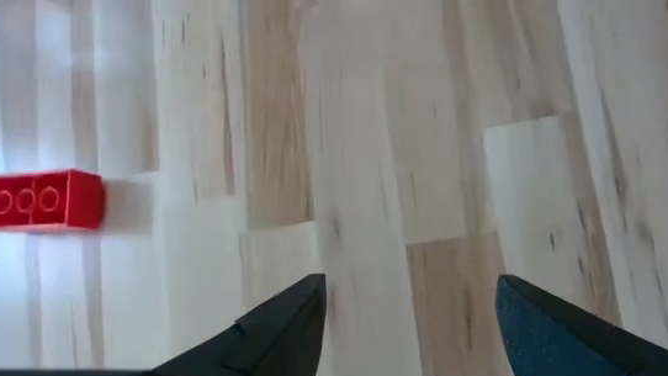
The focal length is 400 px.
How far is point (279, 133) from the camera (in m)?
0.21
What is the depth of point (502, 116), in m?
0.18
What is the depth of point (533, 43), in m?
0.18
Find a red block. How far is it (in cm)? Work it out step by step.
Position in the image: (51, 201)
Edge pixels: (44, 173), (44, 231)
Size in the image = 231 - 173 = 58 px
Physical size ≈ 3.3 cm
Depth = focal length · physical size / size in the image = 400 · 3.3 / 58 = 22.8 cm
